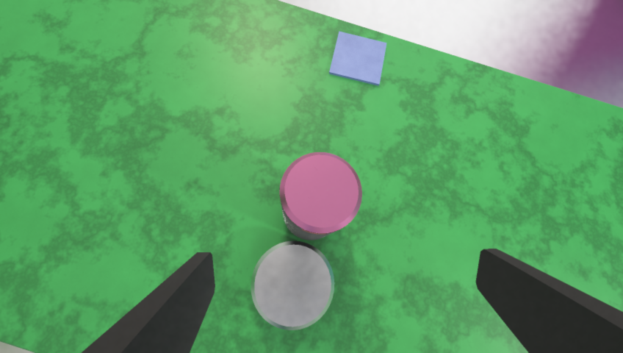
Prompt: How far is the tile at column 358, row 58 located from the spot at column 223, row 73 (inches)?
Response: approx. 7.5 inches

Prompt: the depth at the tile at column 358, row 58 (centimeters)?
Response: approx. 39.0 centimeters

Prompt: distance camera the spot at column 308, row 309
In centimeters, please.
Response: approx. 26.9 centimeters

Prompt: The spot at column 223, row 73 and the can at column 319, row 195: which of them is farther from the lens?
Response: the spot at column 223, row 73

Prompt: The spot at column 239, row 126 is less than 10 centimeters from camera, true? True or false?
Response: false

